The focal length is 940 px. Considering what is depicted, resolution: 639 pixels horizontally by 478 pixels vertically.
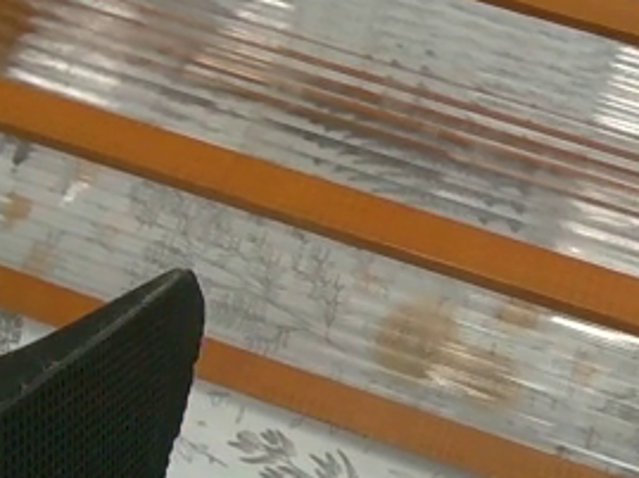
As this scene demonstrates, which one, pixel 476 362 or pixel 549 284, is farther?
pixel 476 362

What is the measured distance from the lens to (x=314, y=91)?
22.15 inches

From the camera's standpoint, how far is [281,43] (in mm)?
579

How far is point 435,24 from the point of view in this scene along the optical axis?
22.57 inches

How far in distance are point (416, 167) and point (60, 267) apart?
0.201 m

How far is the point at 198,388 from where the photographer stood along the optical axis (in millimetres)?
498

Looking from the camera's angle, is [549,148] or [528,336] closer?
[528,336]

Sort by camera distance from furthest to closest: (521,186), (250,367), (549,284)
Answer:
(521,186)
(250,367)
(549,284)

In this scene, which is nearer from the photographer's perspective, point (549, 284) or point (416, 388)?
point (549, 284)

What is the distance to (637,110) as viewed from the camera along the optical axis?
0.533 meters

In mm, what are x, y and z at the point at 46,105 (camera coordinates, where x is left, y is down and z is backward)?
(106, -53, -386)

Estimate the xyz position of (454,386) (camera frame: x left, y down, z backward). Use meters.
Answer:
(-0.070, 0.075, -0.480)

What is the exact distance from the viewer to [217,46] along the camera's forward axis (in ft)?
1.910

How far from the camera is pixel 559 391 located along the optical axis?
472mm

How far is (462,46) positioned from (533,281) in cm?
26.4

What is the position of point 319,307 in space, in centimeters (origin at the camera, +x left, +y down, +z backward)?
(-0.2, 3.6, -50.6)

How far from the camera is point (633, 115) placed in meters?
0.532

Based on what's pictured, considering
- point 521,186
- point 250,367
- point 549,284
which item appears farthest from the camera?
point 521,186

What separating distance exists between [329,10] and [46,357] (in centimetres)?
50.0

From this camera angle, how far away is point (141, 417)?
0.424 feet

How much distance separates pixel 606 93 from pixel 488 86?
72 millimetres

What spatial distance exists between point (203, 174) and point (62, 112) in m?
0.064

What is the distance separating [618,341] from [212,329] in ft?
0.700
